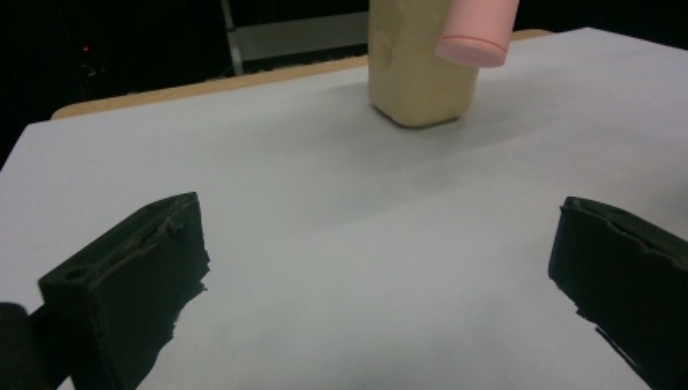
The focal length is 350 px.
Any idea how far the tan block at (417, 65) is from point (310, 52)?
Straight line: 157.3 cm.

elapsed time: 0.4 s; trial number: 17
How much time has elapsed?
0.4 s

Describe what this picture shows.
Two dark gripper fingers reach over a white tabletop, with a pale yellowish object and a pink object near the far edge.

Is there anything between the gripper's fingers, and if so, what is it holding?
The gripper is open and isn't holding anything.

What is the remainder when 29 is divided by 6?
5

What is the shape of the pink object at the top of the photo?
Roughly cylindrical

